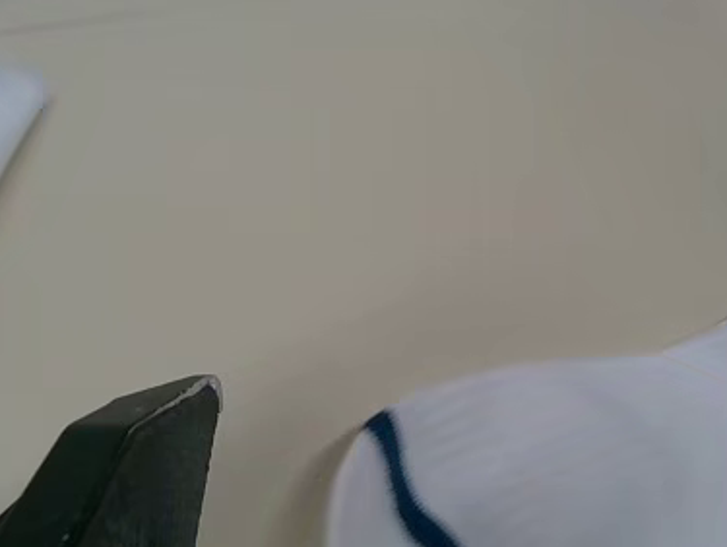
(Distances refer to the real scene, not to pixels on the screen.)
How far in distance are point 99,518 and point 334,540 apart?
93 mm

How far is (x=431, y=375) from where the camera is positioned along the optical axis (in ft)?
0.601

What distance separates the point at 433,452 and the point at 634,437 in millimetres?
54

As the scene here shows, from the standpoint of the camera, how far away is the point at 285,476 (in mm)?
158

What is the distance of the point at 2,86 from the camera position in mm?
209

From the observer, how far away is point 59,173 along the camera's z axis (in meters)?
0.196

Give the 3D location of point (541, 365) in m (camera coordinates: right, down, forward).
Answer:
(0.046, 0.023, 0.193)

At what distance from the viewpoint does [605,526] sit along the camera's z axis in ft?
0.549

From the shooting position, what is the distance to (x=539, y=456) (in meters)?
0.176

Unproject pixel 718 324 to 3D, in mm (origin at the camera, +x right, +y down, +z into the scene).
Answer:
(104, 15, 219)

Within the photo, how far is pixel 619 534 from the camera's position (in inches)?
6.56

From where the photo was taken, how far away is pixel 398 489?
162 millimetres

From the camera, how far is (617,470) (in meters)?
0.177

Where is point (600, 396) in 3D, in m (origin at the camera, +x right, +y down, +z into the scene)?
(0.060, 0.031, 0.191)
